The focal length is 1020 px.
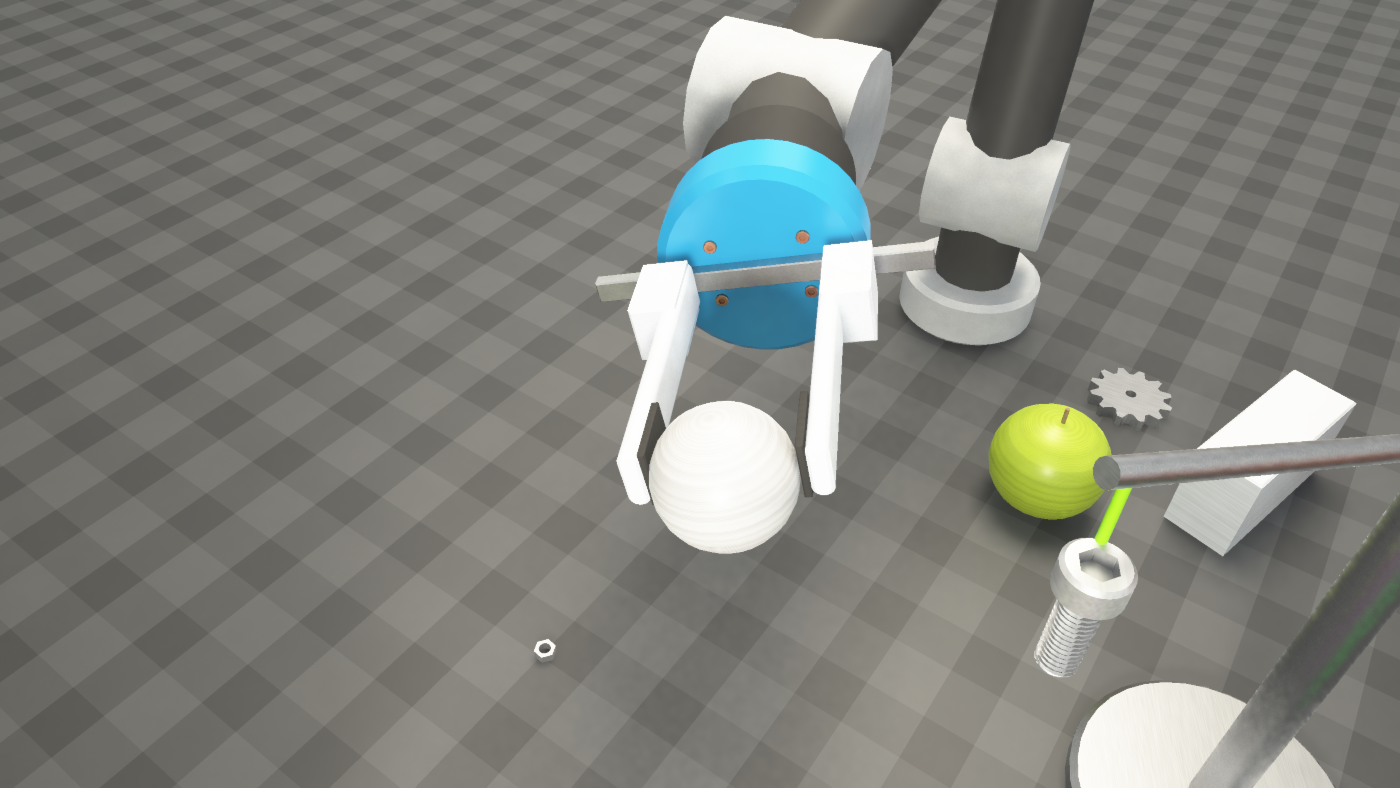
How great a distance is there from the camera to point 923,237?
80.6 cm

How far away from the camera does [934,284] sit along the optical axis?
2.300ft

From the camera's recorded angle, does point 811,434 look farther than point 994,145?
No

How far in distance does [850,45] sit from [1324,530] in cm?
40.0

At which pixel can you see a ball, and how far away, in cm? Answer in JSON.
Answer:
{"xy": [724, 477], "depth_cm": 26.6}

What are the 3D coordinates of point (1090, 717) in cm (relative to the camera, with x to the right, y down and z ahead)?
(18.6, 15.4, 48.3)

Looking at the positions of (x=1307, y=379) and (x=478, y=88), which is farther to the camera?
(x=478, y=88)

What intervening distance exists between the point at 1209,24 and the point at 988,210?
26.98 inches

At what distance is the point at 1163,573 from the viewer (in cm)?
56.4

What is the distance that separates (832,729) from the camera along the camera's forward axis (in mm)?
491

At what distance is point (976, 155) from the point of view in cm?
64.0

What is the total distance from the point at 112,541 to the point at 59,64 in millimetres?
672

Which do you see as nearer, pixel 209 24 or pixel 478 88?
pixel 478 88

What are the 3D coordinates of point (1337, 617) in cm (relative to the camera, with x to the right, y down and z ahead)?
(22.3, 7.8, 35.5)

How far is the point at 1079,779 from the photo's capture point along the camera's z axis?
18.09 inches

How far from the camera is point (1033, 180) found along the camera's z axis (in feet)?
2.064

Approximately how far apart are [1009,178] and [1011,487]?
0.199m

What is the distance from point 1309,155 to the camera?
0.915 metres

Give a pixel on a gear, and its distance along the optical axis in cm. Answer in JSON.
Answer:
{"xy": [1129, 399], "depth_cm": 65.7}
